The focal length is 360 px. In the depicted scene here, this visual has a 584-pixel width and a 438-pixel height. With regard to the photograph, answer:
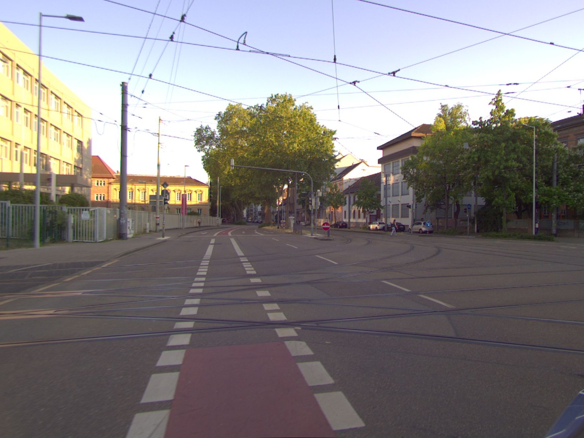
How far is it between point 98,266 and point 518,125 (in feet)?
127

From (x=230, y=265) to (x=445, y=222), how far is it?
45.5 m

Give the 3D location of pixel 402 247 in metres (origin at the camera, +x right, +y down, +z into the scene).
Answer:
(6.35, 1.57, 20.69)

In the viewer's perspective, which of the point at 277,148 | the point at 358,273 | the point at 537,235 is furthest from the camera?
the point at 277,148

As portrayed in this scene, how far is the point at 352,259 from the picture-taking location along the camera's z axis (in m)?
13.9

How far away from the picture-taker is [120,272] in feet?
34.7

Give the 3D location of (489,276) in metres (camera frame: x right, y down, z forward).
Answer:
(5.33, 1.50, 9.66)

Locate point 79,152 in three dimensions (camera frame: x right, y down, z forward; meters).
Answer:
(-38.51, -11.59, 66.76)

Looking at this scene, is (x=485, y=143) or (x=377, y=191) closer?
(x=485, y=143)

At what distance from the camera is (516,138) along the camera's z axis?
34393 millimetres

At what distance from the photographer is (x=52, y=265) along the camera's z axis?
39.7 ft

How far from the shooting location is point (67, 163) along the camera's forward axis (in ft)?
198

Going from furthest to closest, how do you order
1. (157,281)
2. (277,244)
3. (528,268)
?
(277,244) > (528,268) > (157,281)

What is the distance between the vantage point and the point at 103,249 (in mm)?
17472

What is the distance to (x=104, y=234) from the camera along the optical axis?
72.0 feet

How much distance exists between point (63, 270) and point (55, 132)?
5631 cm

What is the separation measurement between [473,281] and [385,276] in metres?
2.17

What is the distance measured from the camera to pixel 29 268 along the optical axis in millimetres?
11545

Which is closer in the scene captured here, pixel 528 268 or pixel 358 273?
pixel 358 273

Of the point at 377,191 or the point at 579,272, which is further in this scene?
the point at 377,191

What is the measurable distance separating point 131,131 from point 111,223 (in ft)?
19.5

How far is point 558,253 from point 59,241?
25718mm

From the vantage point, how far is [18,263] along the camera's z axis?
1240cm
